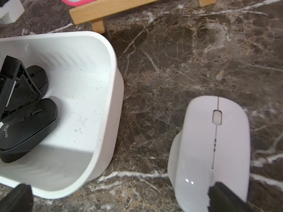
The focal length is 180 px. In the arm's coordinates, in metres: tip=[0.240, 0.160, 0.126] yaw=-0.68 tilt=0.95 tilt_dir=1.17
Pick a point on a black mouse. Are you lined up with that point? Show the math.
Black mouse: pixel (27, 132)
Going straight down, the gripper lands at: (157, 187)
Offset right in the picture ~ -0.160 m
Offset up in the picture ~ 0.058 m
Picture right, in the arm's axes = (cos(yaw), sin(yaw)) = (cos(-0.68), sin(-0.68)) = (0.778, -0.629)
Picture up, in the arm's axes = (-sin(yaw), cos(yaw)) = (0.629, 0.778)
Move = offset right * picture right + offset up * picture up = -0.160 * (0.778, -0.629) + 0.058 * (0.629, 0.778) = (-0.088, 0.146) m
Target = tip + move = (0.240, 0.160) + (-0.088, 0.146) = (0.152, 0.306) m
Distance to move = sqrt((-0.088)**2 + 0.146**2) = 0.170 m
Lined up (within 0.02 m)? 0.170 >= 0.02, so no
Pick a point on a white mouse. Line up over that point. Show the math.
White mouse: pixel (213, 146)
Going straight down, the gripper lands at: (157, 187)
Offset right in the picture ~ 0.057 m
Offset up in the picture ~ 0.031 m
Picture right, in the arm's axes = (cos(yaw), sin(yaw)) = (cos(-0.68), sin(-0.68)) = (0.778, -0.629)
Picture up, in the arm's axes = (-sin(yaw), cos(yaw)) = (0.629, 0.778)
Move = offset right * picture right + offset up * picture up = 0.057 * (0.778, -0.629) + 0.031 * (0.629, 0.778) = (0.064, -0.012) m
Target = tip + move = (0.240, 0.160) + (0.064, -0.012) = (0.304, 0.148) m
Distance to move = sqrt(0.064**2 + (-0.012)**2) = 0.065 m
Lined up before the move (within 0.02 m)? 0.065 >= 0.02, so no
